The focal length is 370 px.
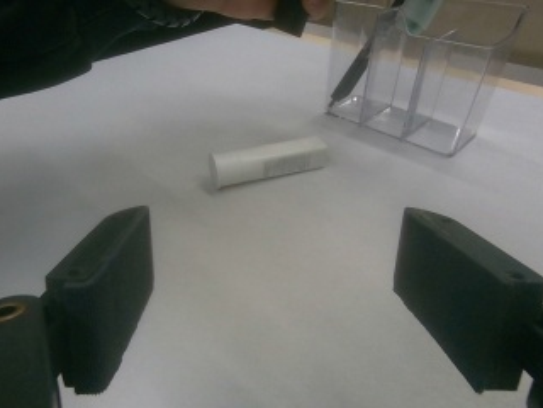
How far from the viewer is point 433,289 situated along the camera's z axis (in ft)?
0.285

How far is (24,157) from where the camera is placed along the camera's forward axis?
0.998 ft

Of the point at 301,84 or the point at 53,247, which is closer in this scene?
the point at 53,247

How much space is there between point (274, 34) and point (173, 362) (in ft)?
1.791

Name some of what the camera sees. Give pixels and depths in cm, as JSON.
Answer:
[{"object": "pen", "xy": [350, 72], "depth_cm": 32.9}]

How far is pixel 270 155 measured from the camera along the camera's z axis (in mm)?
272

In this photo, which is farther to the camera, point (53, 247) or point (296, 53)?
point (296, 53)

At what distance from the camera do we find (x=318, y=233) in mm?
238

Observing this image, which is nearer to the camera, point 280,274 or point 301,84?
point 280,274

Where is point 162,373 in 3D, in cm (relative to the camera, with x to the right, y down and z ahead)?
(-5.0, 7.7, 16.4)

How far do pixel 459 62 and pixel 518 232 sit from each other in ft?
0.401

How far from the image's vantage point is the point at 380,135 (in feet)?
1.114

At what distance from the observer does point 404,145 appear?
0.326 meters

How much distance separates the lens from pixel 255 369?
0.168 meters

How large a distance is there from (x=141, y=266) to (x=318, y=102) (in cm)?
33.8

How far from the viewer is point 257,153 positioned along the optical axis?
0.270m

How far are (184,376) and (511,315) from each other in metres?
0.138

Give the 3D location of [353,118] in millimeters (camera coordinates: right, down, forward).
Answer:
(76, -80, 353)
